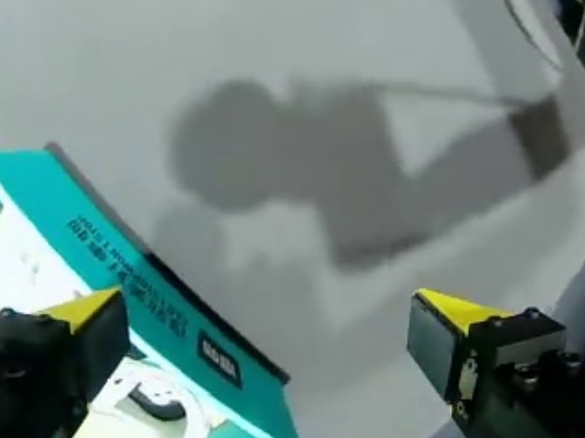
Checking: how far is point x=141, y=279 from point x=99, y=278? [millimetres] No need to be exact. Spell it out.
sixty-nine millimetres
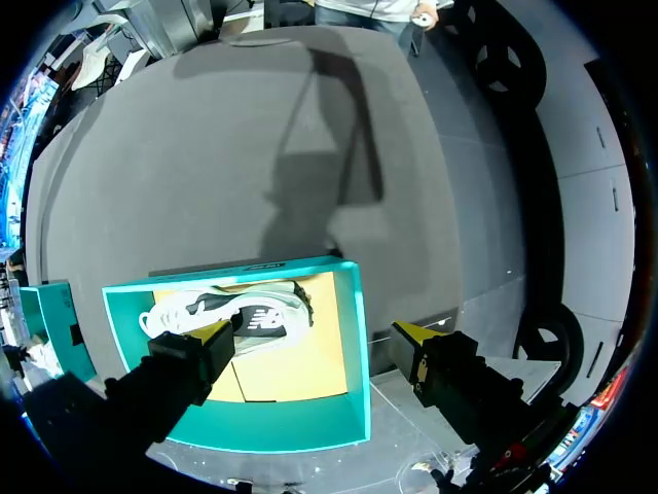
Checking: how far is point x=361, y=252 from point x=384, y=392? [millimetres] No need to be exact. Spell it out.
three hundred thirteen millimetres
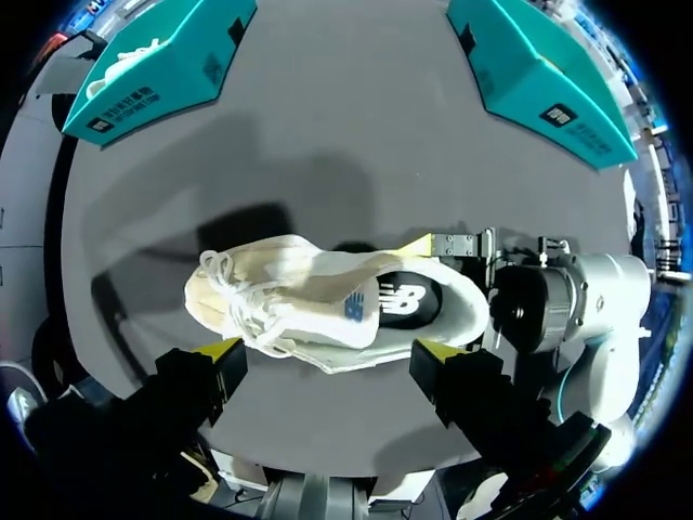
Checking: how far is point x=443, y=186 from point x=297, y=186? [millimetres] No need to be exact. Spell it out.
one hundred seventy-one millimetres
